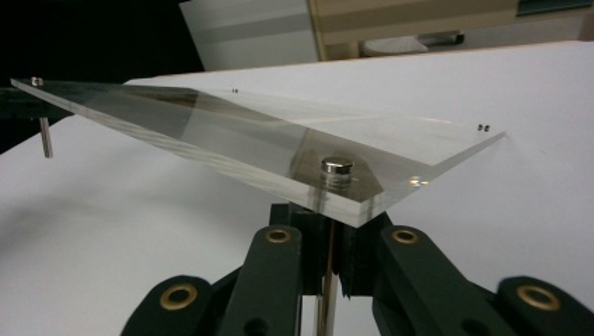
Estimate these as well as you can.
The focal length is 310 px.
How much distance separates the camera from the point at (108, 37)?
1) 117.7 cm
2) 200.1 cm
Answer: 1
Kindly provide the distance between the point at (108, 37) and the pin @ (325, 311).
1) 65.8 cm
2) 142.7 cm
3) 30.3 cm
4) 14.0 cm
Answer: 2
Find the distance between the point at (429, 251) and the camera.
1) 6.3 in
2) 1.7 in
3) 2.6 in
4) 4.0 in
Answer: 3
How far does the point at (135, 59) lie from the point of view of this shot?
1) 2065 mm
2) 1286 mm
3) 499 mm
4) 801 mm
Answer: 2
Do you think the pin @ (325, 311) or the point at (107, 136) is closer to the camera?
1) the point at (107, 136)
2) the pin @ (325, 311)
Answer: 2
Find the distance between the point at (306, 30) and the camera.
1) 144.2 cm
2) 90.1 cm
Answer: 1
